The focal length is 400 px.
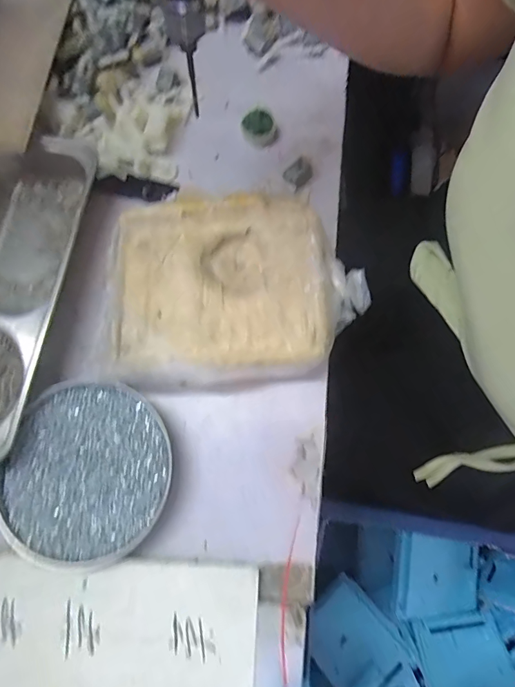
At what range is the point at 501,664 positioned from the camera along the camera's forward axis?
0.587m

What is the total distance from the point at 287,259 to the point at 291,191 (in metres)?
0.084

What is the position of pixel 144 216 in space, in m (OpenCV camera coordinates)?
(-0.098, -0.111, 0.363)

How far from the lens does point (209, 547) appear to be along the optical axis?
314 millimetres

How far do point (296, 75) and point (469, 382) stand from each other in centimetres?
38.1

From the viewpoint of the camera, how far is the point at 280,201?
1.162 ft

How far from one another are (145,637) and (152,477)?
0.373 feet

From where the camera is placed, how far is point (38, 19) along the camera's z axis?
424mm

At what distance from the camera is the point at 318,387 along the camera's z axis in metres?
0.346

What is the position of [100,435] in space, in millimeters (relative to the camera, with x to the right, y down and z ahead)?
(-126, 75, 335)

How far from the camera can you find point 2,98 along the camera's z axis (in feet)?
1.469

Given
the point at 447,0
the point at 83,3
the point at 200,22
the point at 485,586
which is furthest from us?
the point at 485,586

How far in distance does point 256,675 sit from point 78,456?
0.692 feet

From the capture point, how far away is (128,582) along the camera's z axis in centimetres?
30.7

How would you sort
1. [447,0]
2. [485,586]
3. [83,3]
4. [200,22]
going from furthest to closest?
[485,586], [83,3], [447,0], [200,22]

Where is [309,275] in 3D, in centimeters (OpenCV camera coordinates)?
(4.5, -5.8, 34.3)

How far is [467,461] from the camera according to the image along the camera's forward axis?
370 mm

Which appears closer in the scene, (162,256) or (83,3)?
(162,256)

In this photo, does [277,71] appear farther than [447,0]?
Yes

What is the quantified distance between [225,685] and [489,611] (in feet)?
1.834

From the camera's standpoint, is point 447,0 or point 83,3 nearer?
point 447,0

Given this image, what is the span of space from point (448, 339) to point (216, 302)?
0.817 ft

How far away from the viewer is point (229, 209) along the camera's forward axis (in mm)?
359
